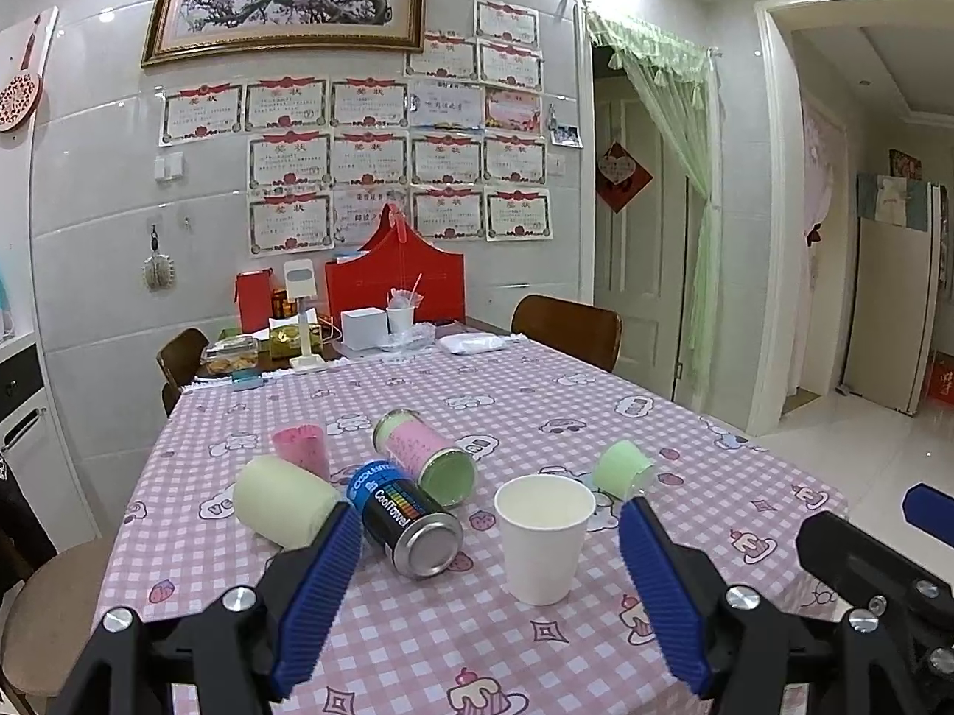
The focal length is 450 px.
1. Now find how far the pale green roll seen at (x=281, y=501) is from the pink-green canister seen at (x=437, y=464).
15.5 centimetres
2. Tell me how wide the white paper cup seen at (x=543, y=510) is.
6.1 centimetres
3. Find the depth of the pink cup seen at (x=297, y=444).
45.7 centimetres
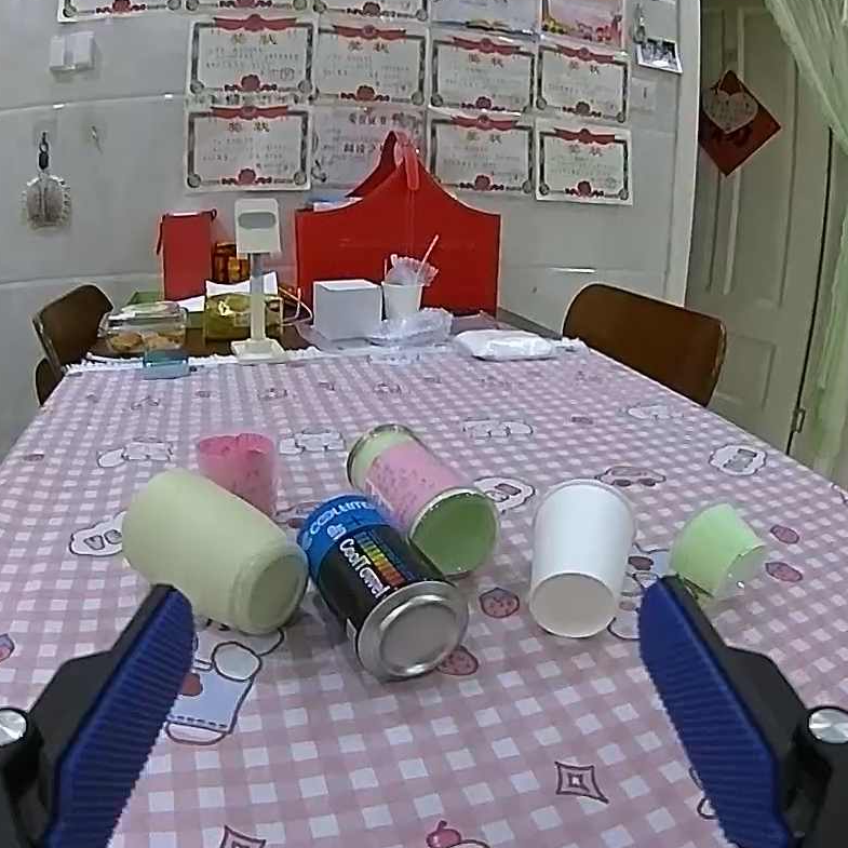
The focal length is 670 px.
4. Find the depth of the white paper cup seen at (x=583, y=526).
40.1 centimetres
